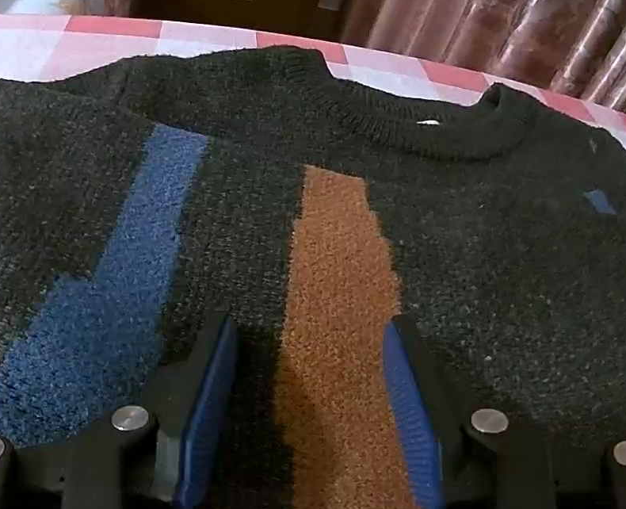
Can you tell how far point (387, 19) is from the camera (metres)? 1.217
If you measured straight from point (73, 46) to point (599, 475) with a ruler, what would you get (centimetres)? 29.0
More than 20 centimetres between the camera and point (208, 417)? nope
